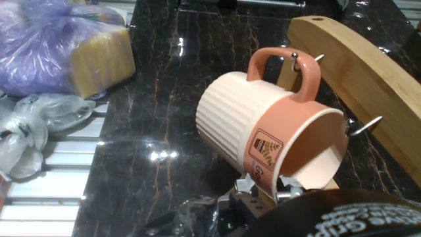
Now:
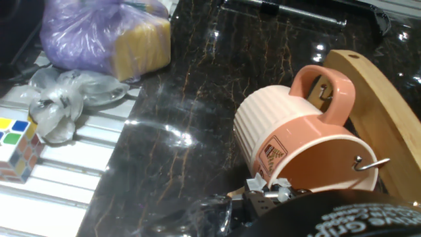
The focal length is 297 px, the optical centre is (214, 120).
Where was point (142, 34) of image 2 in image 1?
[99, 44]
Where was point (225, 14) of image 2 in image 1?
[185, 15]
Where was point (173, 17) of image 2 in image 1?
[131, 26]
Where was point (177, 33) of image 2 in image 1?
[138, 41]
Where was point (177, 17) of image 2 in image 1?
[135, 26]
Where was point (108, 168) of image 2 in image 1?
[86, 193]
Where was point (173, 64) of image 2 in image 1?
[139, 73]
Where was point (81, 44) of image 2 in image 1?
[34, 66]
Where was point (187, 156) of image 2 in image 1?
[171, 164]
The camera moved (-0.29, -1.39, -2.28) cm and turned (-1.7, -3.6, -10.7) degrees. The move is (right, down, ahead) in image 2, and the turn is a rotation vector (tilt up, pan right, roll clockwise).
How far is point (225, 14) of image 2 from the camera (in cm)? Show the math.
Same point in image 1: (185, 15)
Lens distortion: small
With the camera's turn undone = (185, 15) rotated by (1.7, 3.6, 10.7) degrees = (224, 3)
Disparity in y = 3 - 14 = -11 px
Pixels from centre = 3 - 120 = -117 px
Depth = (focal length · move down - pixels from centre · move ahead) / disparity = (297 · (-1.39) - (-117) · (-2.28)) / (-11) = (-412.83 - 266.76) / (-11) = -679.59 / (-11) = 61.8 cm
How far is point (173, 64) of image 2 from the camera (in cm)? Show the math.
Same point in image 1: (139, 73)
Lens distortion: small
With the camera's turn undone = (139, 73) rotated by (1.7, 3.6, 10.7) degrees = (169, 53)
Disparity in y = 53 - 64 = -11 px
Pixels from centre = 53 - 120 = -67 px
Depth = (focal length · move down - pixels from centre · move ahead) / disparity = (297 · (-1.39) - (-67) · (-2.28)) / (-11) = (-412.83 - 152.76) / (-11) = -565.59 / (-11) = 51.4 cm
